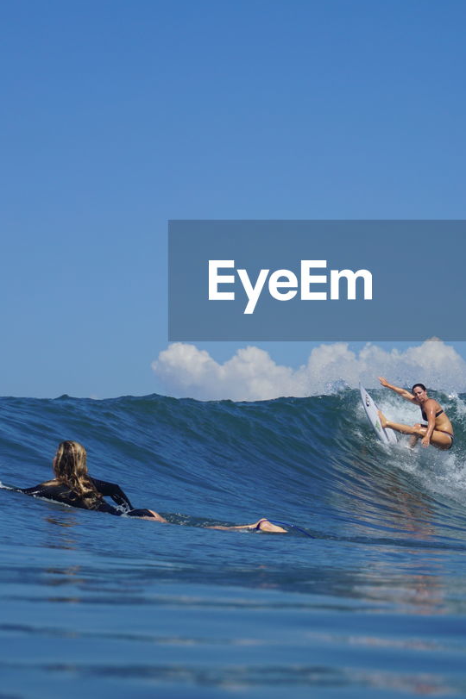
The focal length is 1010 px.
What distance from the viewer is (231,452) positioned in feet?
61.7

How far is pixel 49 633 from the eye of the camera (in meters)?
3.91

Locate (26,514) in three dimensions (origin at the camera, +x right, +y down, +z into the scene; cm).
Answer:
(-193, 154, 964)

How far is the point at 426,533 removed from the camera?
475 inches

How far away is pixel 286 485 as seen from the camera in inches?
672

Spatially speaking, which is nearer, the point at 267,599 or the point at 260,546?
the point at 267,599

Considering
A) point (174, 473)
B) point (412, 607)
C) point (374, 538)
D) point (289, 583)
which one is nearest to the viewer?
point (412, 607)

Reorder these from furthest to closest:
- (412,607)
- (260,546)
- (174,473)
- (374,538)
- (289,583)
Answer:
(174,473)
(374,538)
(260,546)
(289,583)
(412,607)

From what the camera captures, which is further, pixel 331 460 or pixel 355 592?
pixel 331 460

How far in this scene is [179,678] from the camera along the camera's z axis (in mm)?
3145

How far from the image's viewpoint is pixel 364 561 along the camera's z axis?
25.0 ft

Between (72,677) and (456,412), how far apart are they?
2318cm

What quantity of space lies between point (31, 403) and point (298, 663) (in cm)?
1663

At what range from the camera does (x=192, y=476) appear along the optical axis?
53.2 ft

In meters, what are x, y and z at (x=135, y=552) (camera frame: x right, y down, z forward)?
(-0.71, 1.47, 7.45)

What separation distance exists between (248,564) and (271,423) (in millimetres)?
14684

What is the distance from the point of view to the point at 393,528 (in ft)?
41.7

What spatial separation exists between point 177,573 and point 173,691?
337 centimetres

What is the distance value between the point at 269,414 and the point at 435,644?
18.6 m

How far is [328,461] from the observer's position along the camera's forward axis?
1965 cm

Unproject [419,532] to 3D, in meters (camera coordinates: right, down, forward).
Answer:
(2.26, 2.21, 12.27)

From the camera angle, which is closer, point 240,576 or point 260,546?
point 240,576

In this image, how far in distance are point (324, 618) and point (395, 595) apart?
3.37ft
